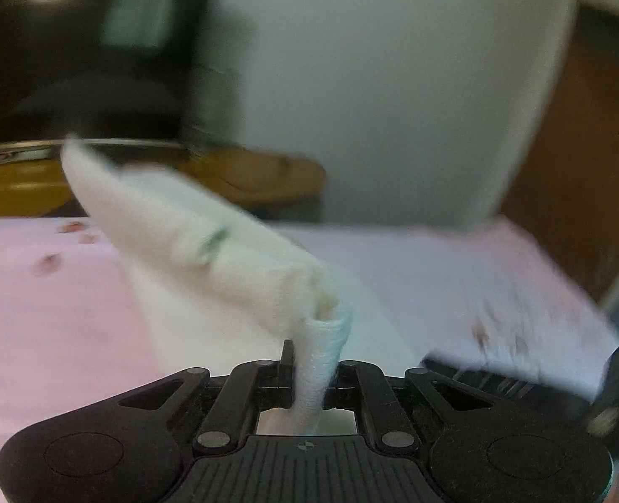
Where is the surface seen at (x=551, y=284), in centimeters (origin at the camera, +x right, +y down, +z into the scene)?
(62.9, 7.4, 63.3)

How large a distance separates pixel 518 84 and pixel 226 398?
1.980 meters

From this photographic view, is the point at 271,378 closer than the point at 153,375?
Yes

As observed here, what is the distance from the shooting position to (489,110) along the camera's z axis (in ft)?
4.429

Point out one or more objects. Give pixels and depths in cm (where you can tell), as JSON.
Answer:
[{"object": "pale mint cloth", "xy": [205, 252]}, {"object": "pink bedsheet", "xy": [46, 319], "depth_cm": 21.2}]

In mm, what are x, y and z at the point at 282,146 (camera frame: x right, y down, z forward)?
(-101, -399, 1144)

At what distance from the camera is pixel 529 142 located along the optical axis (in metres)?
1.450

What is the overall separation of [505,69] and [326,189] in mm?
1206

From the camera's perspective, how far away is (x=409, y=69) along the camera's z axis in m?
1.103

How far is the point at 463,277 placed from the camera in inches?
21.58

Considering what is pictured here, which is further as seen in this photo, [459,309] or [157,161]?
[157,161]

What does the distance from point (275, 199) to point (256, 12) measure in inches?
26.40

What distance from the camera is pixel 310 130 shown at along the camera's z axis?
3.751ft

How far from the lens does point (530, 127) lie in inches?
55.82

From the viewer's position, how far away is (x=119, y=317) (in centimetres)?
25.2

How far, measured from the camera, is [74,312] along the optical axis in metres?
0.233

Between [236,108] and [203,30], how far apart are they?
409 millimetres
